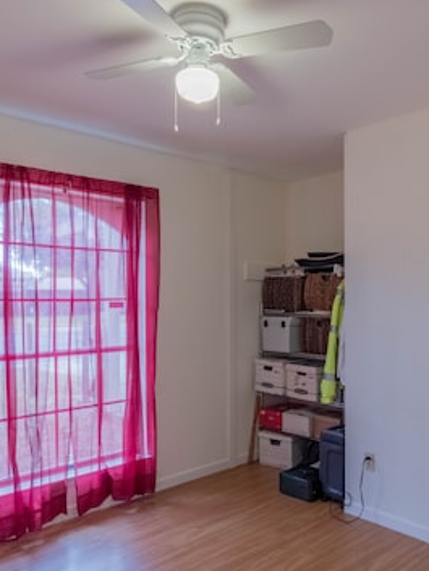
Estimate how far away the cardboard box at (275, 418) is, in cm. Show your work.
Edges: (259, 409), (287, 409)
True size: about 24.2 cm
Size in pixels = 287 - 259 = 28 px
Focal length: about 500 px
Distance from the camera = focal length * true size / size in pixels = 500 * 24.2 / 28 = 432.1 cm
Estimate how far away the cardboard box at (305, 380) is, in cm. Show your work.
Edges: (303, 364), (303, 400)
True size: about 29.2 cm
Size in pixels = 400 - 364 = 36 px
Distance from the camera = focal length * true size / size in pixels = 500 * 29.2 / 36 = 405.6 cm
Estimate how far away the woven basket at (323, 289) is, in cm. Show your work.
Edges: (321, 272), (321, 311)
True size: about 29.8 cm
Size in pixels = 311 - 272 = 39 px
Distance from the camera = focal length * true size / size in pixels = 500 * 29.8 / 39 = 382.1 cm
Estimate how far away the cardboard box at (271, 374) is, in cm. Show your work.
Edges: (270, 358), (270, 393)
True size: about 30.1 cm
Size in pixels = 393 - 358 = 35 px
Distance from the camera = focal length * true size / size in pixels = 500 * 30.1 / 35 = 430.0 cm
